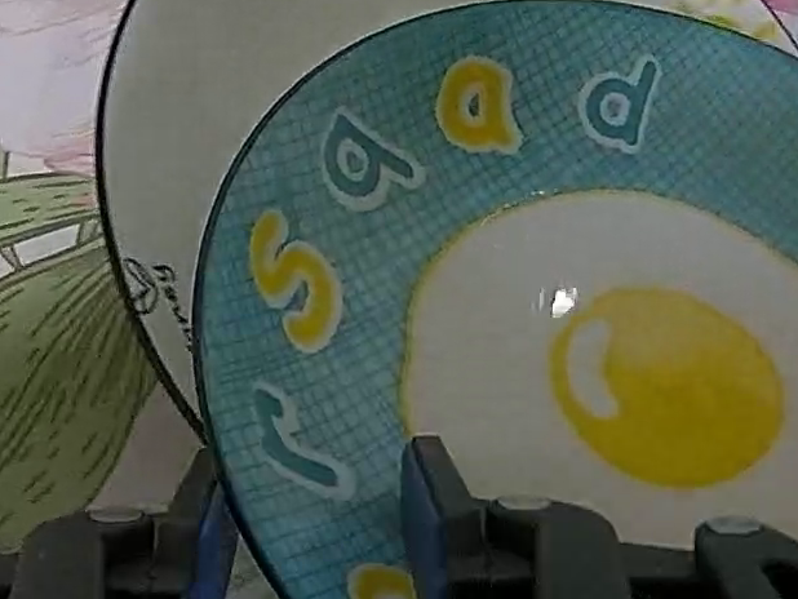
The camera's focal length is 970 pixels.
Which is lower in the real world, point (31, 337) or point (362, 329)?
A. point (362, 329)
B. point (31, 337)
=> B
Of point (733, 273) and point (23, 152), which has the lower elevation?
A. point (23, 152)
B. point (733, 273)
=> A
